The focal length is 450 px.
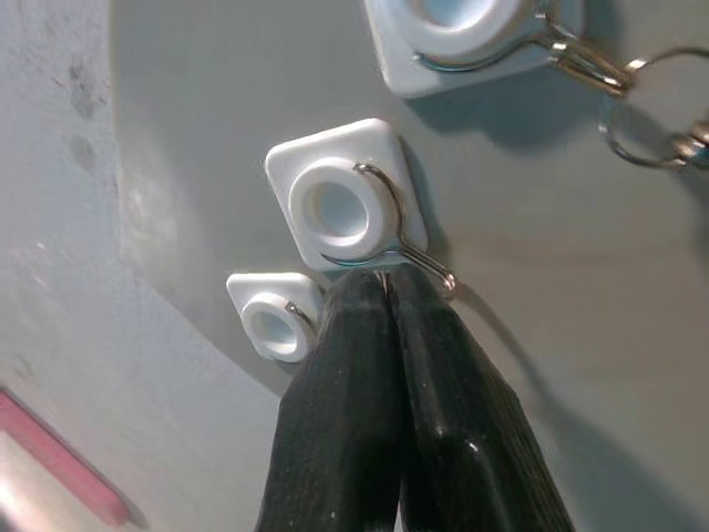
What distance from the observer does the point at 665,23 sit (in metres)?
0.077

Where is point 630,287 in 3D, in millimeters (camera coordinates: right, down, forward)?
(62, 6, 99)

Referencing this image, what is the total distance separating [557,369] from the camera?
12.0 centimetres

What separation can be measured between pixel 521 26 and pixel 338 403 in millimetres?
73

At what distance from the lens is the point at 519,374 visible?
5.02 inches

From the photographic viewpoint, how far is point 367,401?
0.198 feet

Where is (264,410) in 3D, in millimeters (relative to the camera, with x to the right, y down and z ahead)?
(-45, 75, 223)

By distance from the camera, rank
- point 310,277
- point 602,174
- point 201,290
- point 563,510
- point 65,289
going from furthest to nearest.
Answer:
point 65,289 → point 201,290 → point 310,277 → point 602,174 → point 563,510

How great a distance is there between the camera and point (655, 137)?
0.278 feet

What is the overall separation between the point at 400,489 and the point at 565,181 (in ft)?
0.236

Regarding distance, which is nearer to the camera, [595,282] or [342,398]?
[342,398]

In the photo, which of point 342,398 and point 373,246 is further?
point 373,246

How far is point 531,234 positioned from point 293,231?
7.3 cm

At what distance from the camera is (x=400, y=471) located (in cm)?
6.1

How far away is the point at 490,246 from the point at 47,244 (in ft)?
0.965

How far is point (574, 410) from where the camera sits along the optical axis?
0.124 m

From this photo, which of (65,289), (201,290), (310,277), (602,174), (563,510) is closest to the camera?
(563,510)

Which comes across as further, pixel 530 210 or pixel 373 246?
pixel 373 246

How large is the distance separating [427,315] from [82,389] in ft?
1.368

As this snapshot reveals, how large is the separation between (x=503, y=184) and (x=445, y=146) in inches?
0.65

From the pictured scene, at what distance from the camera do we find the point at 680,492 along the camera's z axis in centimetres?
11.9

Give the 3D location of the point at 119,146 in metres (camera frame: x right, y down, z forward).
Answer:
(-0.102, -0.049, 0.195)

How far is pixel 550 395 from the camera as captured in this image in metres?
0.126
